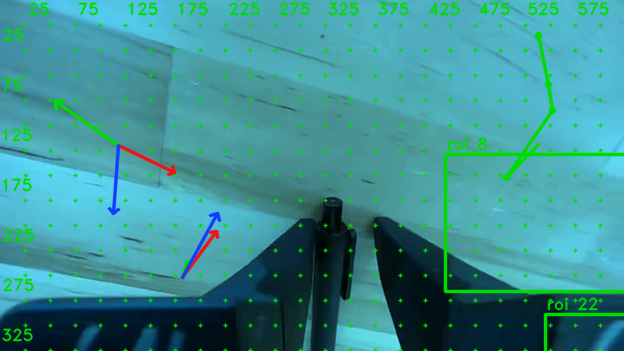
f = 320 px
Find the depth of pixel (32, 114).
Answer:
0.080 metres
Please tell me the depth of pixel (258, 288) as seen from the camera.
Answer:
0.060 metres
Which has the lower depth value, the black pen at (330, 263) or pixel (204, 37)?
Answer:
pixel (204, 37)
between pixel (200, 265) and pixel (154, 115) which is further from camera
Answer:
pixel (200, 265)
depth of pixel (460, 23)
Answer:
0.078 metres
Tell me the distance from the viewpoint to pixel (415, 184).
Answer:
0.096 metres
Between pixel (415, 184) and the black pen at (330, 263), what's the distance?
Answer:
0.036 metres
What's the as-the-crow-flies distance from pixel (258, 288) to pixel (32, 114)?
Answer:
0.075 metres
